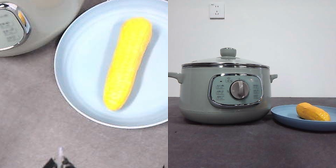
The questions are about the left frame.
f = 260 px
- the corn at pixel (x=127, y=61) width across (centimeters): 4
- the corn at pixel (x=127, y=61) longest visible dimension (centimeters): 13
